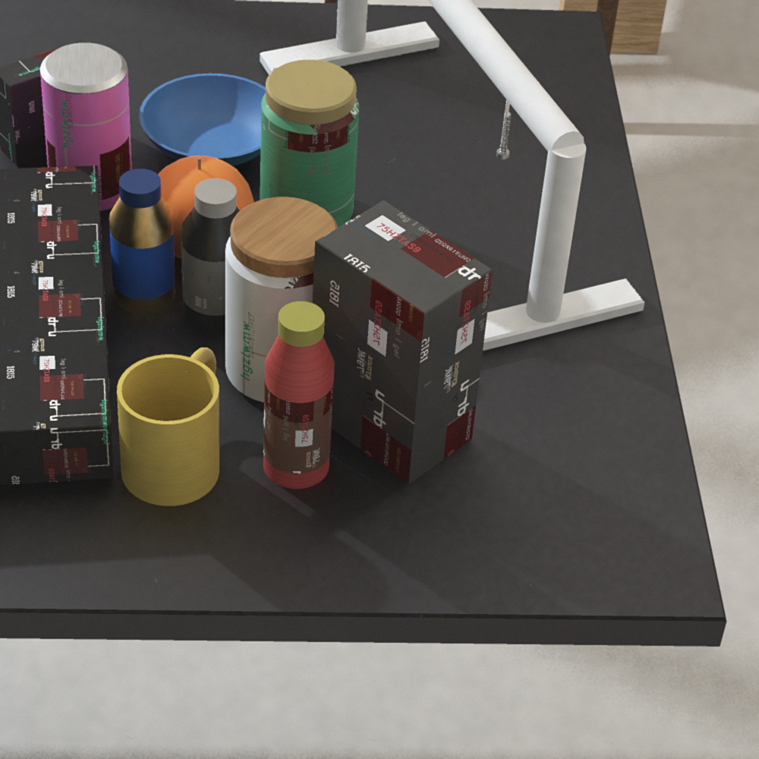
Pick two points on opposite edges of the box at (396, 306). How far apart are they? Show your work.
Physical size ≈ 17.6 cm
Edge pixels: (378, 462), (408, 216)
Size in pixels = √((408 − 378)² + (462 − 216)²) = 248 px
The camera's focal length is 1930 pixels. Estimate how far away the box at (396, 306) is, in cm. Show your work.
Depth = focal length × physical size / size in pixels = 1930 × 17.6 / 248 = 137.0 cm
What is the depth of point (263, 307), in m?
1.318
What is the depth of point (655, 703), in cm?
200.2
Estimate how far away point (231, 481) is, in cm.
132.9
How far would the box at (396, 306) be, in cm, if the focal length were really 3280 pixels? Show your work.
Depth = focal length × physical size / size in pixels = 3280 × 17.6 / 248 = 232.8 cm
